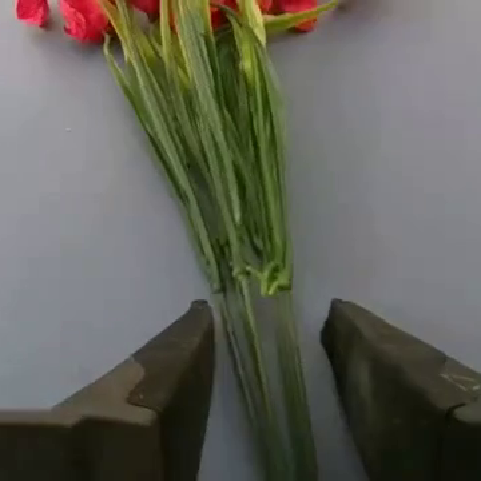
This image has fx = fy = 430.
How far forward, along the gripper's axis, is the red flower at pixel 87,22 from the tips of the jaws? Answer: About 2.8 in.
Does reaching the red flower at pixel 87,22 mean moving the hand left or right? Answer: Going by the photo, left.
